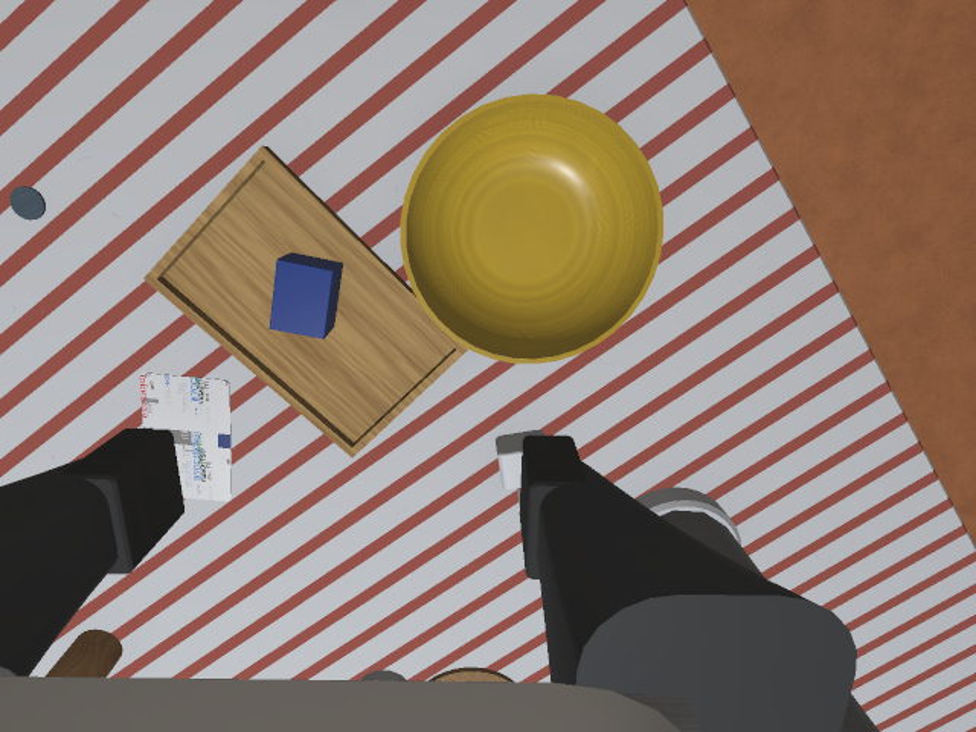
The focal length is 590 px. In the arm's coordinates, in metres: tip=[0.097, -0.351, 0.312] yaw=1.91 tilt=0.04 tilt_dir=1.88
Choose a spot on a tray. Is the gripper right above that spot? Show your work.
Tray: pixel (369, 317)
Spot straight below the gripper: (421, 281)
Gap right in the picture ≈ -0.033 m
Gap up in the picture ≈ -0.028 m
Picture right, in the arm's axes = (cos(yaw), sin(yaw)) = (cos(1.91), sin(1.91)) = (-0.333, 0.943)
Picture up, in the arm's axes = (-sin(yaw), cos(yaw)) = (-0.943, -0.333)
Move = gap right × picture right + gap up × picture up = -0.033 × (-0.333, 0.943) + (-0.028) × (-0.943, -0.333) = (0.037, -0.022) m
Goal = tip + move = (0.097, -0.351) + (0.037, -0.022) = (0.134, -0.373) m
Length of the move = √(0.037² + (-0.022)²) = 0.043 m
Lined up (within 0.02 m)? 0.043 ≥ 0.02, so no
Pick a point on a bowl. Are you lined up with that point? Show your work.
Bowl: pixel (531, 229)
Spot straight below the gripper: (421, 281)
Gap right in the picture ≈ 0.062 m
Gap up in the picture ≈ 0.027 m
Picture right, in the arm's axes = (cos(yaw), sin(yaw)) = (cos(1.91), sin(1.91)) = (-0.333, 0.943)
Picture up, in the arm's axes = (-sin(yaw), cos(yaw)) = (-0.943, -0.333)
Move = gap right × picture right + gap up × picture up = 0.062 × (-0.333, 0.943) + 0.027 × (-0.943, -0.333) = (-0.046, 0.049) m
Goal = tip + move = (0.097, -0.351) + (-0.046, 0.049) = (0.051, -0.302) m
Length of the move = √((-0.046)² + 0.049²) = 0.067 m
Lined up (within 0.02 m)? 0.067 ≥ 0.02, so no
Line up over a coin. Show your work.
Coin: pixel (28, 203)
Spot straight below the gripper: (421, 281)
Gap right in the picture ≈ -0.220 m
Gap up in the picture ≈ 0.035 m
Picture right, in the arm's axes = (cos(yaw), sin(yaw)) = (cos(1.91), sin(1.91)) = (-0.333, 0.943)
Picture up, in the arm's axes = (-sin(yaw), cos(yaw)) = (-0.943, -0.333)
Move = gap right × picture right + gap up × picture up = -0.220 × (-0.333, 0.943) + 0.035 × (-0.943, -0.333) = (0.040, -0.219) m
Goal = tip + move = (0.097, -0.351) + (0.040, -0.219) = (0.137, -0.570) m
Length of the move = √(0.040² + (-0.219)²) = 0.223 m
Lined up already (within 0.02 m)? 0.223 ≥ 0.02, so no
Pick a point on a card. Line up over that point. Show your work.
Card: pixel (194, 429)
Spot straight below the gripper: (421, 281)
Gap right in the picture ≈ -0.148 m
Gap up in the picture ≈ -0.103 m
Picture right, in the arm's axes = (cos(yaw), sin(yaw)) = (cos(1.91), sin(1.91)) = (-0.333, 0.943)
Picture up, in the arm's axes = (-sin(yaw), cos(yaw)) = (-0.943, -0.333)
Move = gap right × picture right + gap up × picture up = -0.148 × (-0.333, 0.943) + (-0.103) × (-0.943, -0.333) = (0.146, -0.105) m
Goal = tip + move = (0.097, -0.351) + (0.146, -0.105) = (0.243, -0.456) m
Length of the move = √(0.146² + (-0.105)²) = 0.180 m
Lined up already (within 0.02 m)? 0.180 ≥ 0.02, so no
